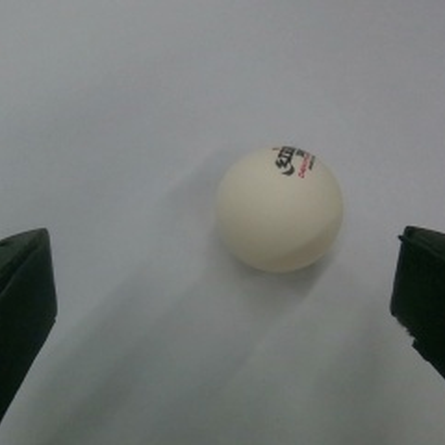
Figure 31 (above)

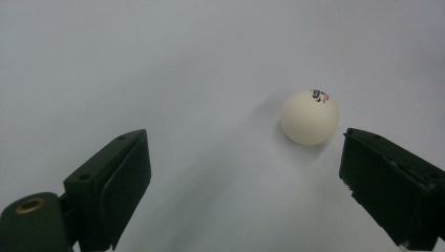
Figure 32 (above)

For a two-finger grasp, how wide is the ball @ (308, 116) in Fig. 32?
roughly 3.7cm
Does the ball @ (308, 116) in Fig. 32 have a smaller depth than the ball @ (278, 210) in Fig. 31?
no
